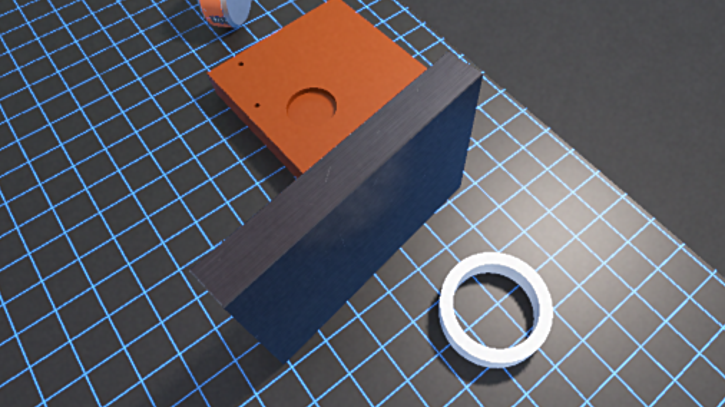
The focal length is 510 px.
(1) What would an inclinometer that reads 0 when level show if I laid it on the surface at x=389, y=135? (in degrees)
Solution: 0 deg
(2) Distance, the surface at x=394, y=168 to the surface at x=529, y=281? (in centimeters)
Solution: 18.0 centimeters
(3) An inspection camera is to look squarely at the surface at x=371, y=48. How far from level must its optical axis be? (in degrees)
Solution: 90 deg
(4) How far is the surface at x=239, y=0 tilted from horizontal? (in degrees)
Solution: 90 deg
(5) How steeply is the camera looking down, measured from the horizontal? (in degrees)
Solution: 62 deg
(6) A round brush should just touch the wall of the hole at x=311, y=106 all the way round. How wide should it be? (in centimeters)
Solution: 5.3 centimeters
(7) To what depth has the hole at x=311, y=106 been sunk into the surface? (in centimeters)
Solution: 0.8 centimeters
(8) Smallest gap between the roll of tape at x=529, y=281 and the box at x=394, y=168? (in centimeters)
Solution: 5.6 centimeters
